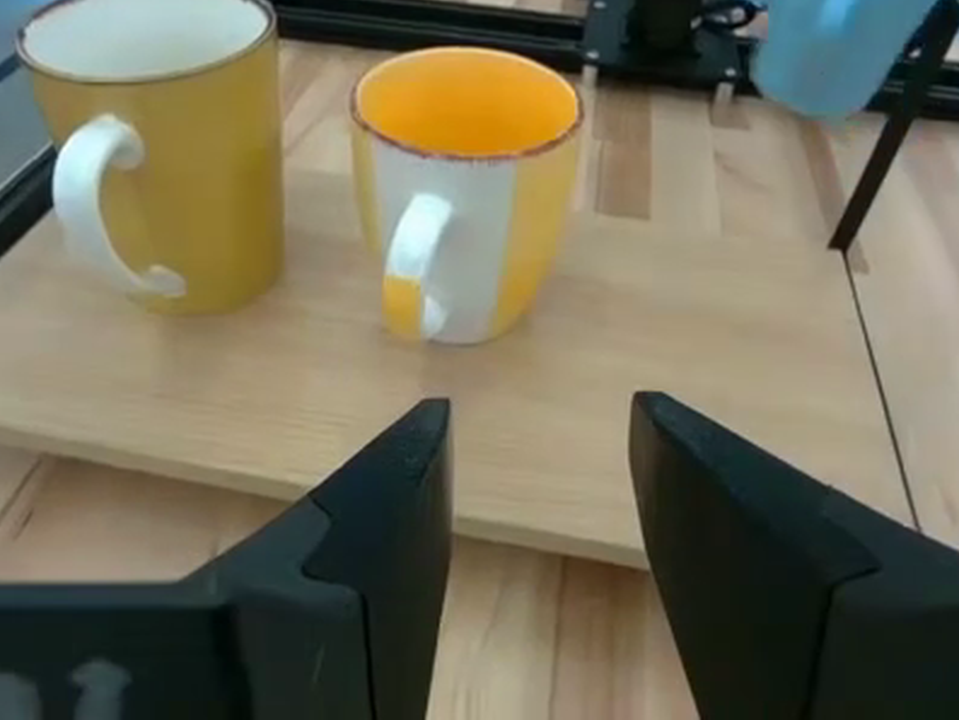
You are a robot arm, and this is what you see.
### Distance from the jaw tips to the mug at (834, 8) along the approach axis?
approximately 36.0 cm

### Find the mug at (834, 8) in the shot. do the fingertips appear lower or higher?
lower

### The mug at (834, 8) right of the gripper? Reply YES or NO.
YES

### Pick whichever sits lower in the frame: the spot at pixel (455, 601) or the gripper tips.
the spot at pixel (455, 601)

